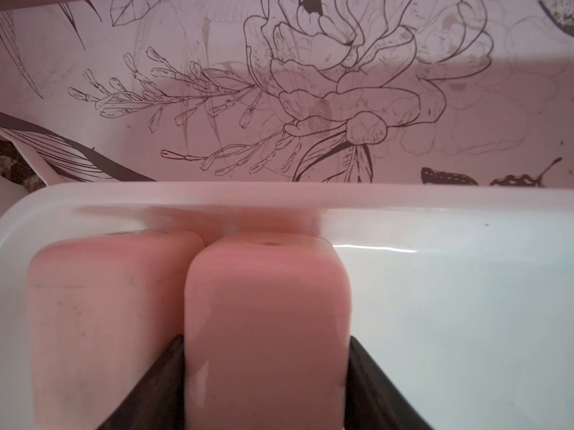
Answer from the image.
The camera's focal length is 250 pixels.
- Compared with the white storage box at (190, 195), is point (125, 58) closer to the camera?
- No
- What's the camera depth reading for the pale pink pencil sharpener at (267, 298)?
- Roughly 3 inches
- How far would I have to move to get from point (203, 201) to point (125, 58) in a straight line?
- Roughly 6 inches
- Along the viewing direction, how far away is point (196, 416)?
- Roughly 3 inches
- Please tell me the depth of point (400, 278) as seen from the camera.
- Roughly 6 inches
